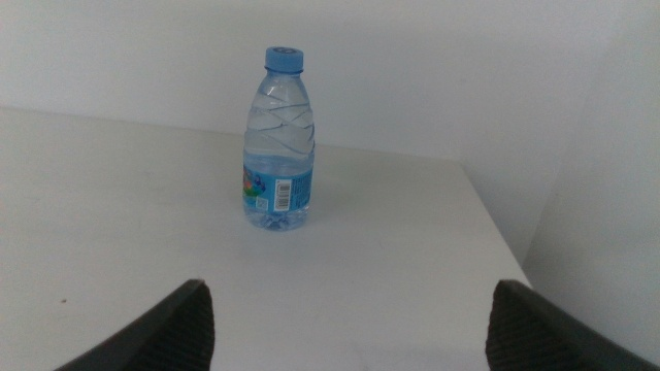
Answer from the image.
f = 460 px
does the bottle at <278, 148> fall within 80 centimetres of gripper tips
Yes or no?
yes
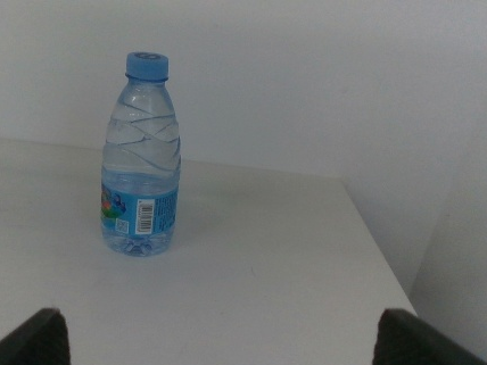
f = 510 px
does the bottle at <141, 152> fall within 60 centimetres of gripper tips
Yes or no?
yes
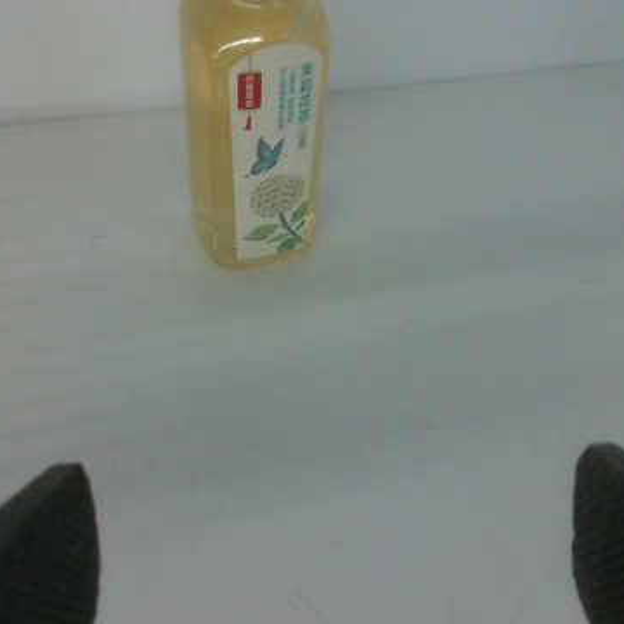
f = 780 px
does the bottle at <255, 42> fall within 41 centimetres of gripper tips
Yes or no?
yes
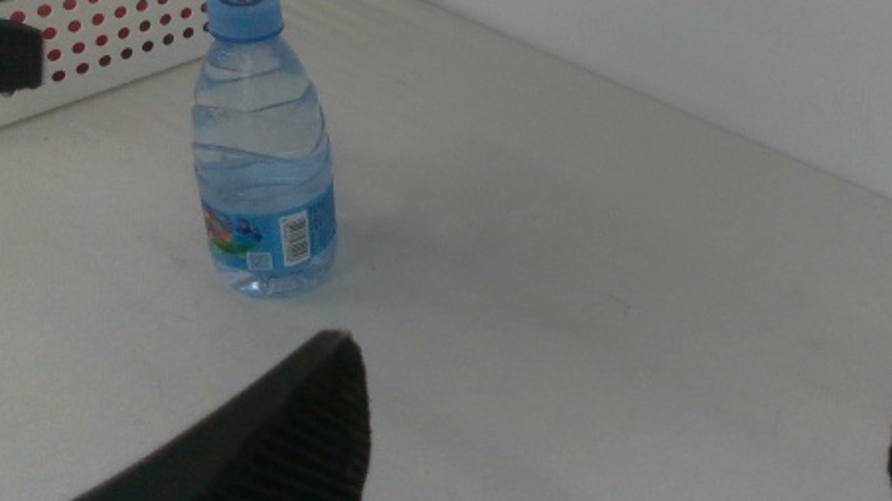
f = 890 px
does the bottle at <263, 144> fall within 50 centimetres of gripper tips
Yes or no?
yes
